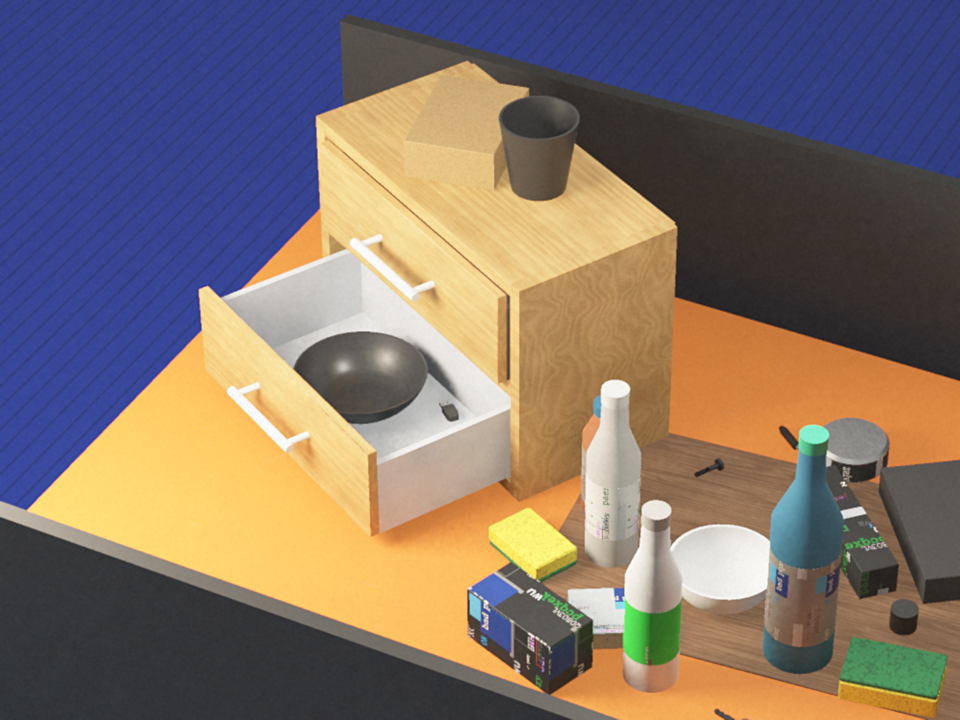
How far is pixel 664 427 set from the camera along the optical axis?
143.25 inches

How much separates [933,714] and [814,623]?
0.157 metres

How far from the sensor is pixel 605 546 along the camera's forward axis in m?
3.449

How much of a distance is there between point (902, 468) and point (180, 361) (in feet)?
2.911

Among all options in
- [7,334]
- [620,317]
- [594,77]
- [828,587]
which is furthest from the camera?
[594,77]

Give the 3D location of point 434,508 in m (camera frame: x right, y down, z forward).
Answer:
(-0.052, 0.169, 3.521)

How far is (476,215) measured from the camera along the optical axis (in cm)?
348.9

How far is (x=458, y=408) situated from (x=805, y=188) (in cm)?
50.5

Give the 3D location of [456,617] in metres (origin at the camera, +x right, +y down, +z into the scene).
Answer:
(-0.026, 0.283, 3.406)

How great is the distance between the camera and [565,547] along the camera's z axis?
3.454 m

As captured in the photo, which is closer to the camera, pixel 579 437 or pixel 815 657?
pixel 815 657

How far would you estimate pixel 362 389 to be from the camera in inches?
145.13

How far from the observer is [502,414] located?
137.98 inches

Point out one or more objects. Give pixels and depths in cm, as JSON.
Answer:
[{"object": "plug", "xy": [449, 411], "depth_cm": 364.2}, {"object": "can", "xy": [857, 448], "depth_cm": 357.5}]

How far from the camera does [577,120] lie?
11.397 ft

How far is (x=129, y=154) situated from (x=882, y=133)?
142.2 cm

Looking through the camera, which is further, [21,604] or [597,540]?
[597,540]

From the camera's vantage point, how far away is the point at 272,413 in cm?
359.7
